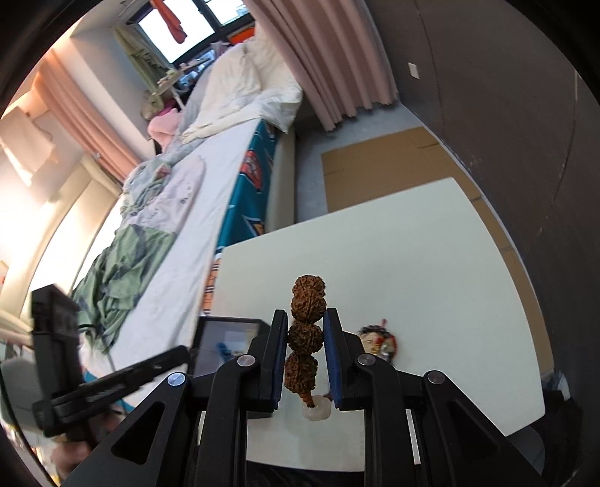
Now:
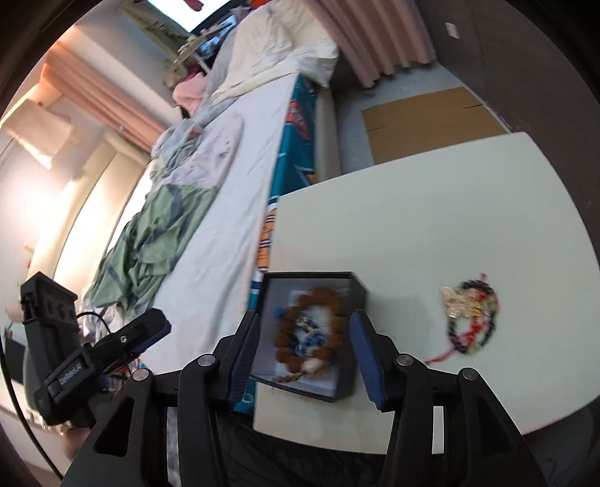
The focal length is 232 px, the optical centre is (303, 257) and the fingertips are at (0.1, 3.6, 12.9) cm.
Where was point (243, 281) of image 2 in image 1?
[191, 321]
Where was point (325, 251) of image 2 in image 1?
[253, 299]
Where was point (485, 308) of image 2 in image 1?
[382, 350]
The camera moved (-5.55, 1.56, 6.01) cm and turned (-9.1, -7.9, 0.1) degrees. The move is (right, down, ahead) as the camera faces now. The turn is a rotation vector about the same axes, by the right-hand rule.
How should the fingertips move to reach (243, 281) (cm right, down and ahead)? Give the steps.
Same point in image 1: (191, 321)
Lens distortion: too large to triangulate
Depth by eye ≈ 34.8 cm
Right of the camera ≈ -9.1 cm
Down from the camera ≈ 3.8 cm
From the fingertips = (right, down, depth) - fingertips = (-9.1, 3.8, 34.8) - (0.1, 3.6, 12.9) = (-9.2, 0.2, 21.9) cm
Is that point where the fingertips would close? no
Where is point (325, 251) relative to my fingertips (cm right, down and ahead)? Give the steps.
Same point in image 1: (253, 299)
Lens distortion: small
With the camera's turn undone = (253, 299) rotated by (9.1, 7.9, -0.1) degrees = (286, 261)
Parallax in x = 286 - 325 = -39 px
Pixels from centre = 286 - 303 = -17 px
Depth = (focal length * move right - pixels from centre * move ahead) / parallax = (232 * (-5.55) - (-17) * 6.01) / (-39) = (-1287.6 - (-102.17)) / (-39) = -1185.43 / (-39) = 30.4 cm
Right of the camera = (x - centre x) * depth / focal length = (325 - 303) * 30.4 / 232 = 2.9 cm
Down from the camera = (y - centre y) * depth / focal length = (251 - 257) * 30.4 / 232 = -0.8 cm
From the fingertips = (right, down, depth) - fingertips = (2.9, -0.8, 30.4) - (0.1, 3.6, 12.9) = (2.8, -4.4, 17.5) cm
Is that point where the fingertips would close? no
